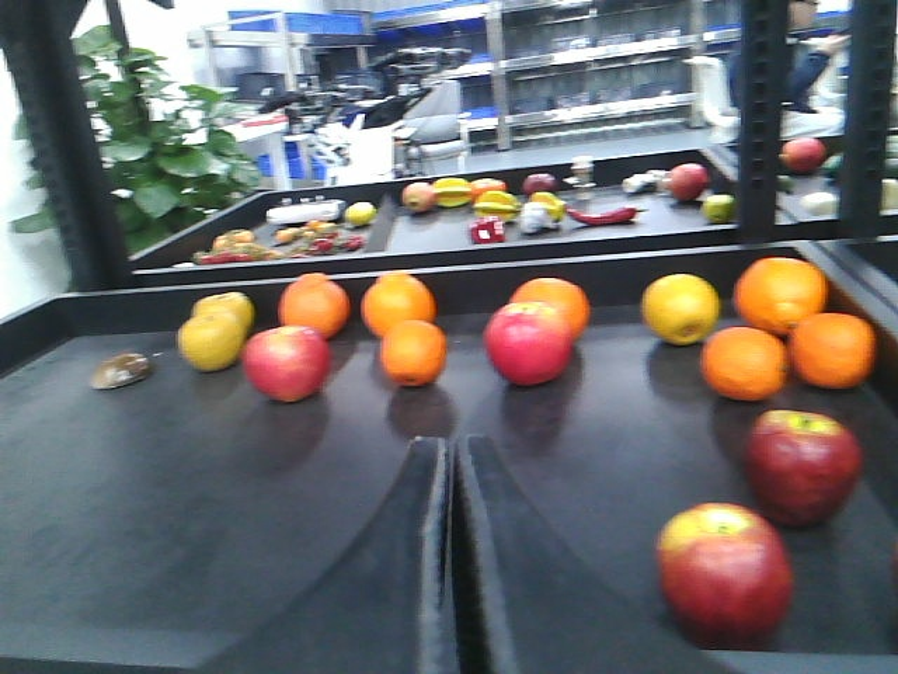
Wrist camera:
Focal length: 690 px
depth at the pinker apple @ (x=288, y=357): 79 centimeters
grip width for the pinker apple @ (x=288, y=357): 10 centimeters
